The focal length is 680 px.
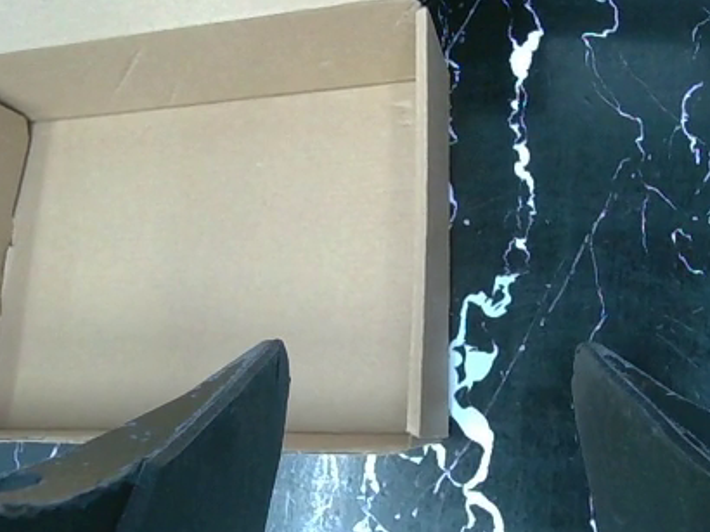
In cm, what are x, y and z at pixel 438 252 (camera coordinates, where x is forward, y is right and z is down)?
(30.1, 3.8, -0.6)

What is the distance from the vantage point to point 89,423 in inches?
14.37

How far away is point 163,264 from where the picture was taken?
0.374 metres

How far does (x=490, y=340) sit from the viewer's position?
1.014 feet

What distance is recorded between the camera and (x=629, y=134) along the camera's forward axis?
309 mm

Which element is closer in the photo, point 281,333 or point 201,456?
point 201,456

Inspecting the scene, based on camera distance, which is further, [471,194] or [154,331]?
[154,331]

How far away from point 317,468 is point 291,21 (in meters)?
0.208

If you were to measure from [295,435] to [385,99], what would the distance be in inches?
6.85

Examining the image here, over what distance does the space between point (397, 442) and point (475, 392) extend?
0.055 metres

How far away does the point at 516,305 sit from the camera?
309mm

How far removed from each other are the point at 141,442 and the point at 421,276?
0.613ft

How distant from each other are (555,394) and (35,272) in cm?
29.0

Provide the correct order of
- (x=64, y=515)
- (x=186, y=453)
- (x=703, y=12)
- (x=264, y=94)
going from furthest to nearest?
(x=264, y=94) > (x=703, y=12) > (x=186, y=453) > (x=64, y=515)

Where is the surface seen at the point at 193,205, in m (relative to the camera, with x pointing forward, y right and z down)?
(0.377, -0.086, -0.033)

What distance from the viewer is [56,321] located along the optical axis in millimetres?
387

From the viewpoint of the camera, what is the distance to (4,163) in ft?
1.333

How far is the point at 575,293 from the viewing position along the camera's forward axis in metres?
0.301

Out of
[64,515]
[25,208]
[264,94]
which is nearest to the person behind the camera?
[64,515]

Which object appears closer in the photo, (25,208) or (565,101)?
(565,101)

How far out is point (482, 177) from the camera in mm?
328

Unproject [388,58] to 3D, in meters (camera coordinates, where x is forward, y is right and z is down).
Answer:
(0.334, 0.017, -0.102)

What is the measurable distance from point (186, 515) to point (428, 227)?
204 millimetres
